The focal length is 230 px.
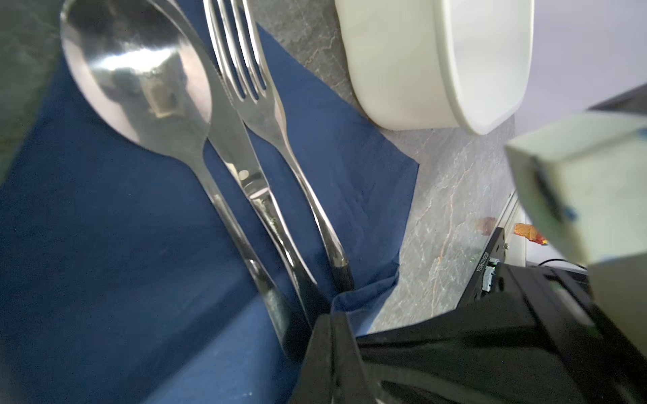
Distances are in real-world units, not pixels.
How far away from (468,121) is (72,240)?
0.159 m

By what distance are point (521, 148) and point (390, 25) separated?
0.077 m

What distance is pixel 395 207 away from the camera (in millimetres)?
184

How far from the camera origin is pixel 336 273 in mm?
144

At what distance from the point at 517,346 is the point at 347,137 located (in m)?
0.123

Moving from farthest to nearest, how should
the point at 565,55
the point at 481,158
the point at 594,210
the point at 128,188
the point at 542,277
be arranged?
1. the point at 565,55
2. the point at 481,158
3. the point at 542,277
4. the point at 128,188
5. the point at 594,210

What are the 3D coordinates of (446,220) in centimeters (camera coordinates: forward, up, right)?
(25.6, -2.2, 13.4)

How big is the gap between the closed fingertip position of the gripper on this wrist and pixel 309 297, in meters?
0.039

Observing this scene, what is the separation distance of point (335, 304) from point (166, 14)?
0.486 ft

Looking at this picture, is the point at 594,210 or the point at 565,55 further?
the point at 565,55

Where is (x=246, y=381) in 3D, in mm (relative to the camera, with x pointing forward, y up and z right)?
(112, -85, -40)

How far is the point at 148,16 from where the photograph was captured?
7.6 cm

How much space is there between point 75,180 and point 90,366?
2.28 inches

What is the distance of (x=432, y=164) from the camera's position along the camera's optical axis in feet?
0.742

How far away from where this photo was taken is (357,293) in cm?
15.4

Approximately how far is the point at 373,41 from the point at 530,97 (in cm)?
48.2

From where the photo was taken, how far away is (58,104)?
0.222 ft

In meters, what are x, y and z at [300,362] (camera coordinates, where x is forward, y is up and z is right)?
(0.133, -0.090, -0.016)

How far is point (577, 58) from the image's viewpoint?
37.4 cm

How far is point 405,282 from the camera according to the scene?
0.209m

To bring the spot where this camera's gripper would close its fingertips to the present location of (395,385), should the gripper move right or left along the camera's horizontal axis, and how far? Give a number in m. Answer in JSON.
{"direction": "right", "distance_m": 0.031}

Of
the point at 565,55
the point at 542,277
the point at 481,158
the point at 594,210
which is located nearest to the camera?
the point at 594,210

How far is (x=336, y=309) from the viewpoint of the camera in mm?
143

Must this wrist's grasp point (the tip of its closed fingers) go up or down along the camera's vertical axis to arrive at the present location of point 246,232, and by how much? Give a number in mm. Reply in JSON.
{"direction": "up", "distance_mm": 36}

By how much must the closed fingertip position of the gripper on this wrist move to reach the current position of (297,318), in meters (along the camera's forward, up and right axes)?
(0.034, -0.012, -0.016)

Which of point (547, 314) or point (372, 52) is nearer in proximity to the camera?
point (547, 314)

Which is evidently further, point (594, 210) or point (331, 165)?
point (331, 165)
